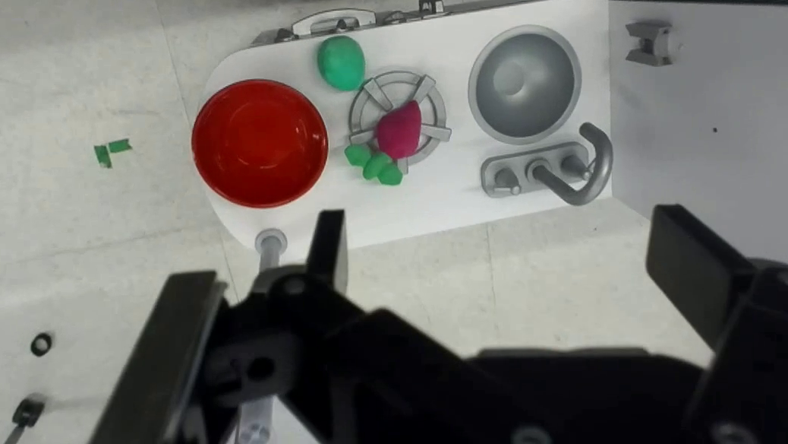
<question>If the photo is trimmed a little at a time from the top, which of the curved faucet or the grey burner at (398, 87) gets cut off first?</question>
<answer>The grey burner.</answer>
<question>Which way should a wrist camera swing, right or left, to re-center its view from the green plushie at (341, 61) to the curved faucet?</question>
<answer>Right.</answer>
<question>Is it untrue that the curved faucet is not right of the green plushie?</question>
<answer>Yes.</answer>
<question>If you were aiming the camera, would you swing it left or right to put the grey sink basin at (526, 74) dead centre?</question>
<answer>Right.</answer>
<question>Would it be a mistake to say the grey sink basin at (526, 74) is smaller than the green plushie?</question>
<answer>Yes.</answer>
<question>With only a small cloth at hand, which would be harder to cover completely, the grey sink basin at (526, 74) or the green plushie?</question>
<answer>The grey sink basin.</answer>
